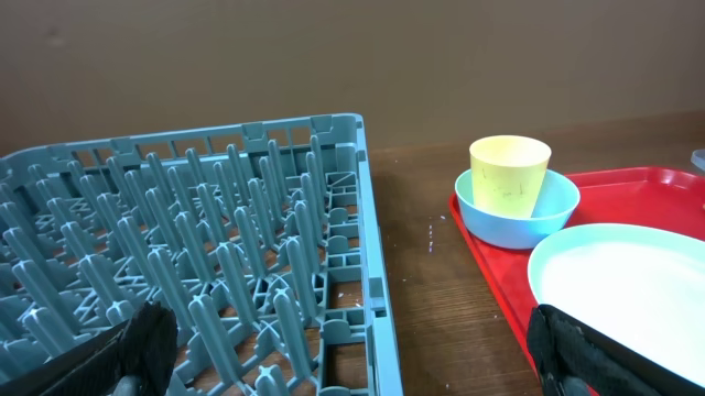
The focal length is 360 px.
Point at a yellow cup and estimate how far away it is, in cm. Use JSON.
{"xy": [508, 157], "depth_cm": 36.0}
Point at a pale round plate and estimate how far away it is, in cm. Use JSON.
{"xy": [618, 273], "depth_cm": 31.4}
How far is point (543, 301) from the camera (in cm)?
28.9
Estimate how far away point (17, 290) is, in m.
0.36
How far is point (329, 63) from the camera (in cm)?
54.9
